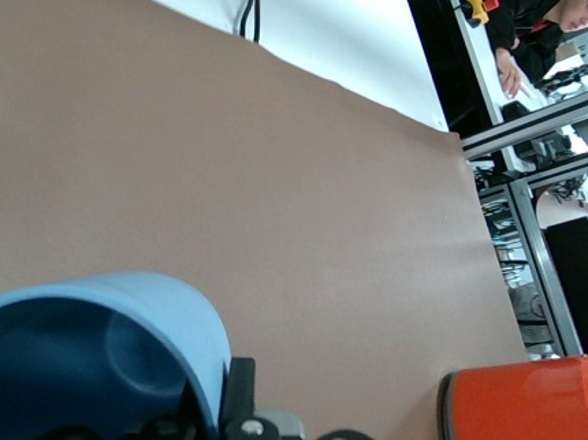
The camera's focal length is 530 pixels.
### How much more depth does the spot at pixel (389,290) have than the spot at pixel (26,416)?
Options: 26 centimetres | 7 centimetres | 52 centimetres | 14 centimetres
52 centimetres

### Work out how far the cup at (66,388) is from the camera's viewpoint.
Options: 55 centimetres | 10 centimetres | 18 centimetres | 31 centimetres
18 centimetres

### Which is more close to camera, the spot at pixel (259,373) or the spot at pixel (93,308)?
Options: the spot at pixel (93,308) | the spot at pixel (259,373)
the spot at pixel (93,308)

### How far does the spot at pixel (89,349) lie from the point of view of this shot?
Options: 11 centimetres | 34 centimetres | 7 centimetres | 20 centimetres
20 centimetres

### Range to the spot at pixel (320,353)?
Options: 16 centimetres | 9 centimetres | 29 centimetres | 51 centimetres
51 centimetres

